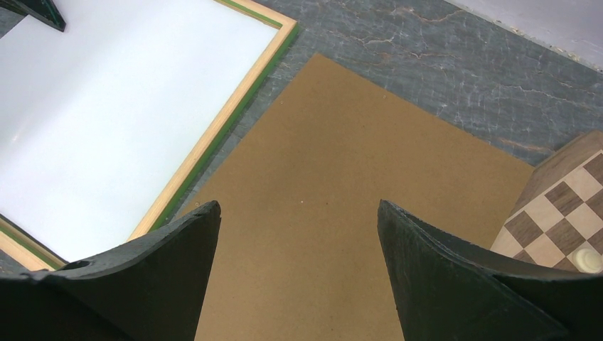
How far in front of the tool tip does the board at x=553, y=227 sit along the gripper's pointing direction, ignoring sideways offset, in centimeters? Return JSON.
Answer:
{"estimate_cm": 8.1}
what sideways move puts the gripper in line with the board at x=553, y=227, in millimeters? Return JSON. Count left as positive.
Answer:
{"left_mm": -277}
